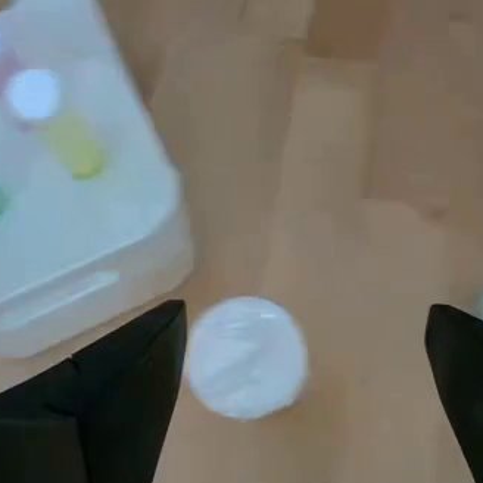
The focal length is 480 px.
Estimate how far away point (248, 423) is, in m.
0.23
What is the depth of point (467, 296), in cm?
24.8
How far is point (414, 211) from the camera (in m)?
0.27
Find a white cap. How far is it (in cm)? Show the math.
Pixel: (248, 360)
Endpoints: (247, 296), (247, 418)
Size in the image = 418 − 296 = 122 px
Actual size ≈ 4.5 cm
Distance = focal length × actual size ÷ size in the image = 480 × 4.5 ÷ 122 = 17.7 cm
